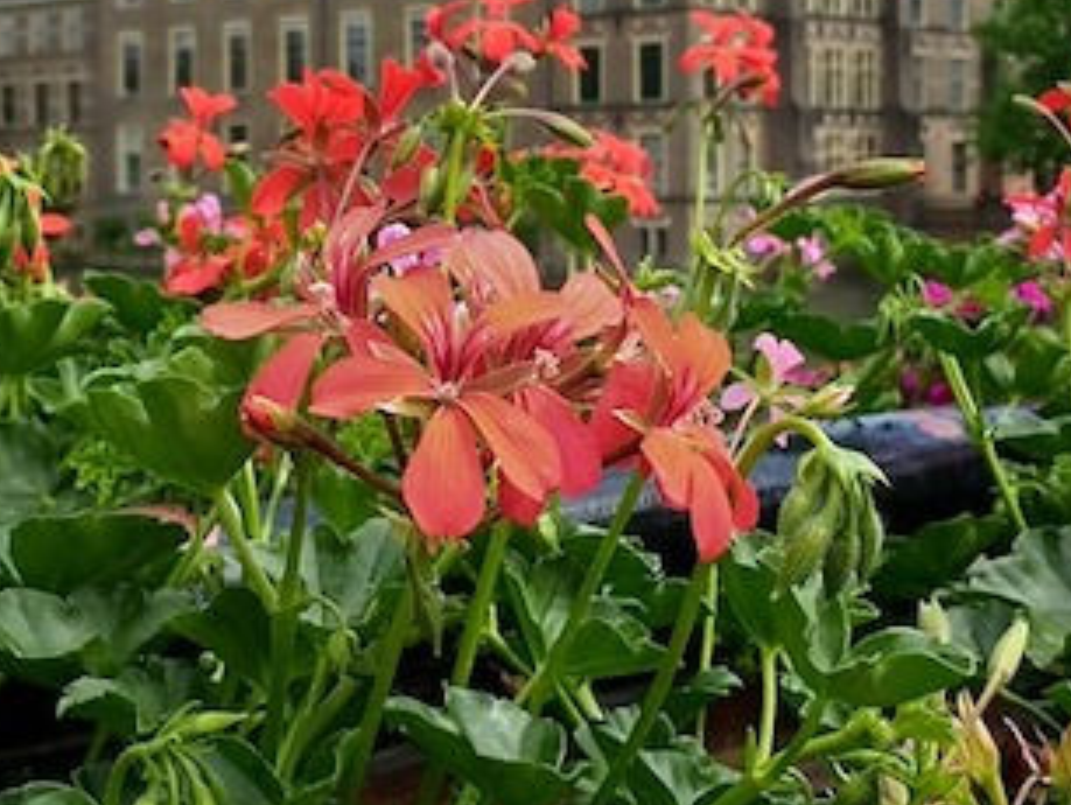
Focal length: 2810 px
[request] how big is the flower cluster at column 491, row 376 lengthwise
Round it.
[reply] 11 cm
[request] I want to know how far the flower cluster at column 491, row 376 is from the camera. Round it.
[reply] 53 cm
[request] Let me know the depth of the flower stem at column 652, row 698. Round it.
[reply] 53 cm
